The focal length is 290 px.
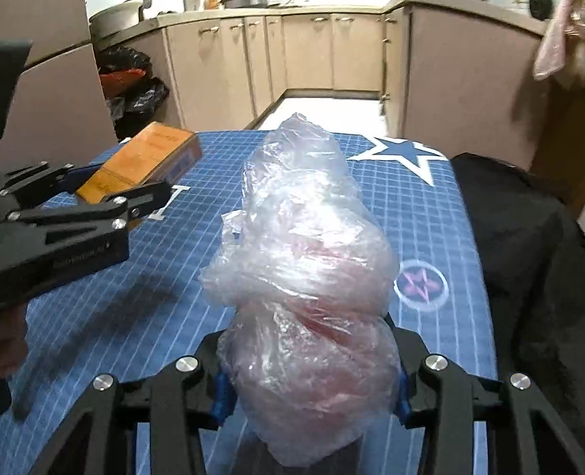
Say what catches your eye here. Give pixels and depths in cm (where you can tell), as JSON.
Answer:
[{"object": "table cover", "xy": [157, 295], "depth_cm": 20.5}, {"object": "crumpled clear plastic bag", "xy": [304, 266]}, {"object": "dark garment", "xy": [563, 295]}, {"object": "pack", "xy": [143, 160], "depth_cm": 17.5}]

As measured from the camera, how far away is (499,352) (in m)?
0.538

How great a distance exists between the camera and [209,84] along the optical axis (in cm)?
113.5

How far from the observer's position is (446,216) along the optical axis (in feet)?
0.791

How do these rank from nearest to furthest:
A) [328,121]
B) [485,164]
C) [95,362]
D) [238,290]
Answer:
1. [238,290]
2. [95,362]
3. [485,164]
4. [328,121]

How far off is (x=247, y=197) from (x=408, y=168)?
25.0 cm

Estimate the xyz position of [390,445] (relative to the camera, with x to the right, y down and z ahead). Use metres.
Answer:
(0.048, 0.108, 0.116)

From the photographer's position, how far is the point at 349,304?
85 millimetres

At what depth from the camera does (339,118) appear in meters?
1.812

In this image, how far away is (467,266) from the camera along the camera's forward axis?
0.645 feet

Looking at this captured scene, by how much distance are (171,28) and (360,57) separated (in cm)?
161.8

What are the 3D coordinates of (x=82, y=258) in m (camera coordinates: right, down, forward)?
(-0.089, 0.009, 0.100)

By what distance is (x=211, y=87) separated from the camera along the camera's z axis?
3.780 ft

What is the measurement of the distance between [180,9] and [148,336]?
6.731ft

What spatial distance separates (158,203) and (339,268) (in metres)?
0.130

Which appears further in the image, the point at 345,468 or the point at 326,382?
the point at 345,468

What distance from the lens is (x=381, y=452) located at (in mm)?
114

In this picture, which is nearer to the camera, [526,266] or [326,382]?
[326,382]
